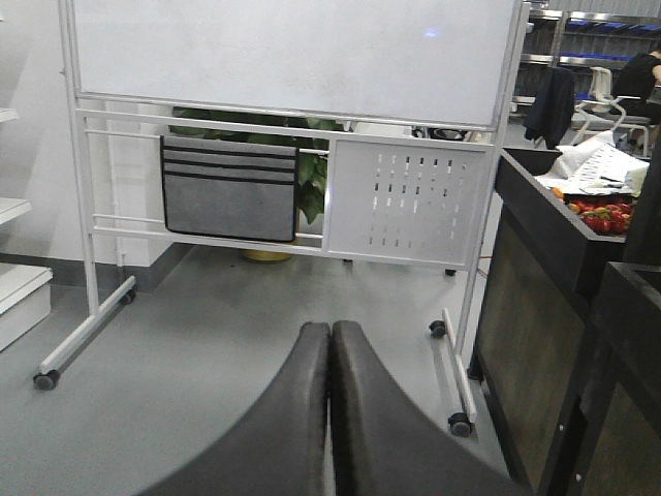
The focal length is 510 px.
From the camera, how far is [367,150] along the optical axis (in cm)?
142.9

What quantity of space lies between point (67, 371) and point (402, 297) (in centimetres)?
128.8

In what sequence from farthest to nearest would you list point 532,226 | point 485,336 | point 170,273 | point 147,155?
point 170,273 → point 147,155 → point 485,336 → point 532,226

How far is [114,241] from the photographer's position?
1990 millimetres

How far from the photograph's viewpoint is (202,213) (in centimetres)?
152.8

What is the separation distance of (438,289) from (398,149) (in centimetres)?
105.3

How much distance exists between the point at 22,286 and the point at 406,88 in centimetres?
138.7

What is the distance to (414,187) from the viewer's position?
145.3 cm

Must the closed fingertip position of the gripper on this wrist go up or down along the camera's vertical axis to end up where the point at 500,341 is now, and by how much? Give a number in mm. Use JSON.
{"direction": "down", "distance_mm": 268}

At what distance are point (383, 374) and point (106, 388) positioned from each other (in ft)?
5.346

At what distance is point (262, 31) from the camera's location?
4.413 feet

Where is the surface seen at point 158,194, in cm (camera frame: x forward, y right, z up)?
(200.9, -66.3, 14.4)

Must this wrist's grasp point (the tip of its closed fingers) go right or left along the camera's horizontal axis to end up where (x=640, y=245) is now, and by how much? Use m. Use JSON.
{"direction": "right", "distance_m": 0.460}

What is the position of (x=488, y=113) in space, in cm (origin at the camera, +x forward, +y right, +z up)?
(136.3, 42.4, 31.5)

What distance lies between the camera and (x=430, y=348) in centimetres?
183.6

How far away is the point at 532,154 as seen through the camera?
4.877ft

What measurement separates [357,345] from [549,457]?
43.07 inches

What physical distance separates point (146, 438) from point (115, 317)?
64.9cm

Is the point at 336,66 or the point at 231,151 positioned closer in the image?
the point at 336,66

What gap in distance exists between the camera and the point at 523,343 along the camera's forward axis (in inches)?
48.11

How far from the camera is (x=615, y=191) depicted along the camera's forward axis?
1.204m

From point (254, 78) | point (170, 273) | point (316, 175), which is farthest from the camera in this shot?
point (170, 273)

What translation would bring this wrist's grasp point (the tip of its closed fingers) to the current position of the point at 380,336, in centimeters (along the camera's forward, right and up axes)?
(176.5, 19.3, -35.6)

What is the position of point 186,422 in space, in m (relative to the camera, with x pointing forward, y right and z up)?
(1.411, -0.388, -0.522)

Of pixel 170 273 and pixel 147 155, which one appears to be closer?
pixel 147 155

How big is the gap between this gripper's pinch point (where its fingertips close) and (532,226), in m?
1.069
